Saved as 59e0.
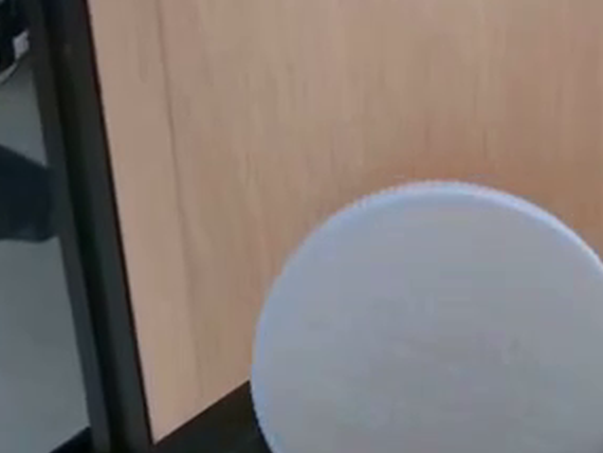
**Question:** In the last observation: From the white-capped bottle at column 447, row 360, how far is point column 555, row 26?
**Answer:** 0.089 m

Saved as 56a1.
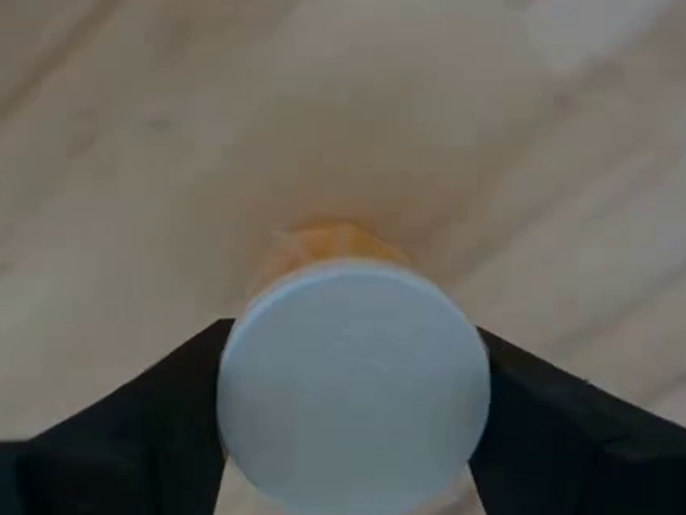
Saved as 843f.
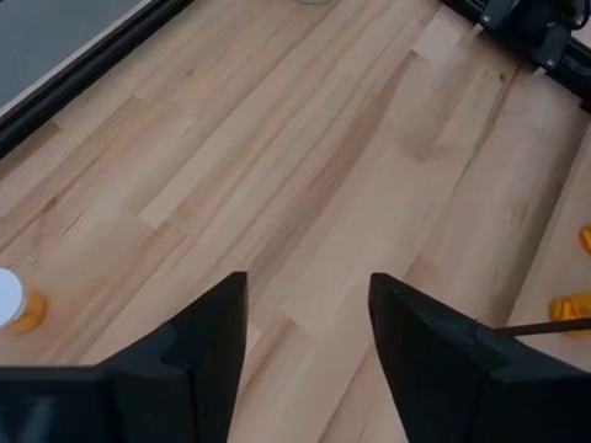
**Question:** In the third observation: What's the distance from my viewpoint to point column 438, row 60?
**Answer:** 0.552 m

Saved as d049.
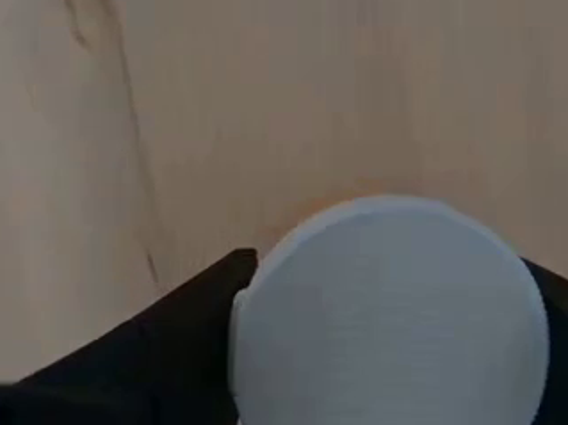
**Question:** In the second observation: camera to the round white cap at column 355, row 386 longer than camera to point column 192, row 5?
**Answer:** No

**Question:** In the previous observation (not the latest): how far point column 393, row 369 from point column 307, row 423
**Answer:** 0.298 m

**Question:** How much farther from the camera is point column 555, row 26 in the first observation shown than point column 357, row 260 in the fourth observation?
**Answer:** 0.058 m

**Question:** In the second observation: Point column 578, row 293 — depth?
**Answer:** 0.154 m

